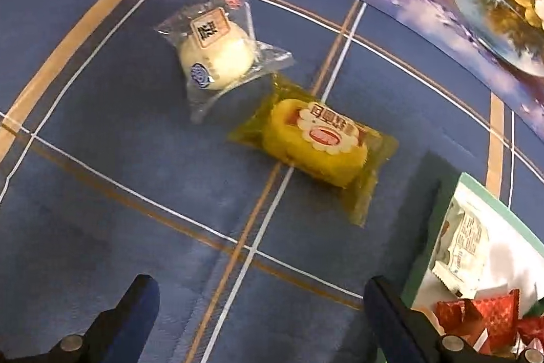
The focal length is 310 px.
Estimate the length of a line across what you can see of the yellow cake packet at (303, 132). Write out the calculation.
Physical size ≈ 10.1 cm
Edge pixels: (261, 103), (376, 182)
Size in the image = √((376 − 261)² + (182 − 103)²) = 140 px
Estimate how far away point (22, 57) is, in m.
0.220
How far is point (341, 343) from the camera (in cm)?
21.0
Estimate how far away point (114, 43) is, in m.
0.237
